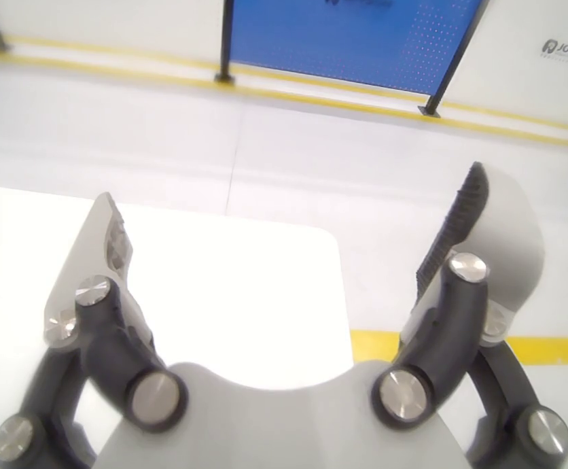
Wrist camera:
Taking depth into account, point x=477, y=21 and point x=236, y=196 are 181 centimeters apart.
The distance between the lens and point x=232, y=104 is 179 centimeters.
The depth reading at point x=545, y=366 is 112 centimeters.
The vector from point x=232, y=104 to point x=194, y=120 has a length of 26 centimeters.
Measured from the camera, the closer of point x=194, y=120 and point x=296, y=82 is point x=194, y=120.
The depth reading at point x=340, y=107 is 194 centimeters.
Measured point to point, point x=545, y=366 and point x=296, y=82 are 189 centimeters apart.
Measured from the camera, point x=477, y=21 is 173 centimeters away.
